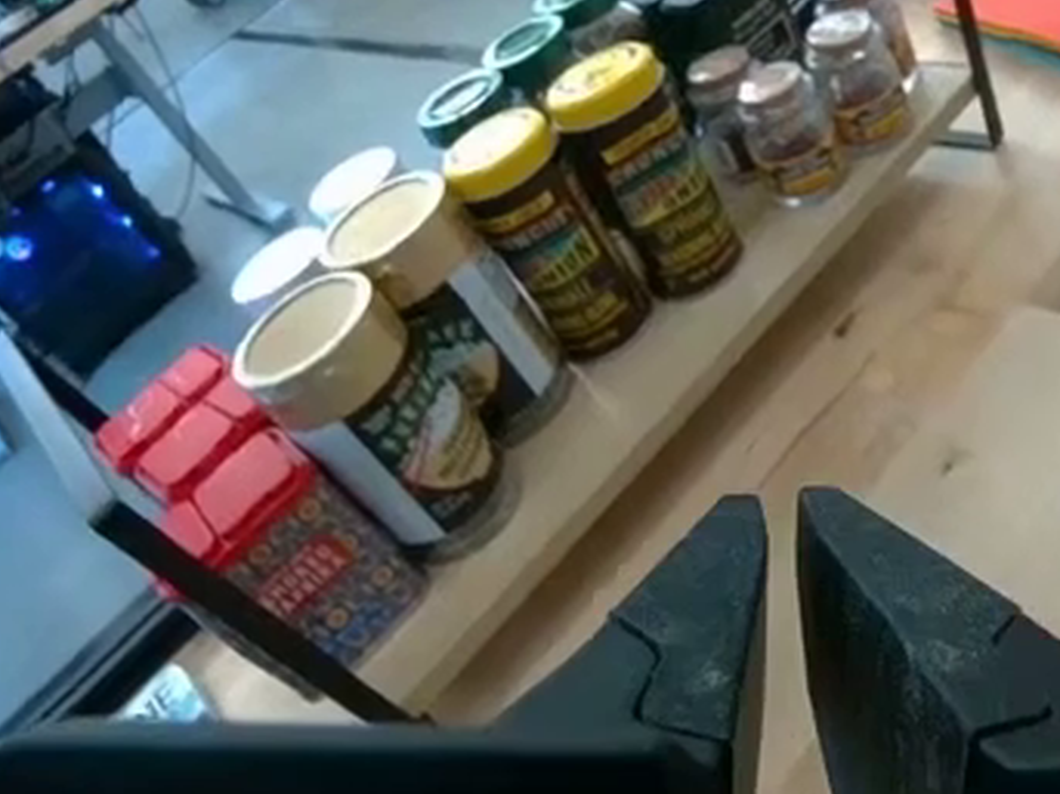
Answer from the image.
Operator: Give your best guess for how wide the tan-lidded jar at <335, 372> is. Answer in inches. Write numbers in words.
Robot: Two inches
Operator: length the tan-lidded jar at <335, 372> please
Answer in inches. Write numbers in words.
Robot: Five inches
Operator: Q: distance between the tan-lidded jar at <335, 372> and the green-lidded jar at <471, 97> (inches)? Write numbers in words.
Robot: Seven inches
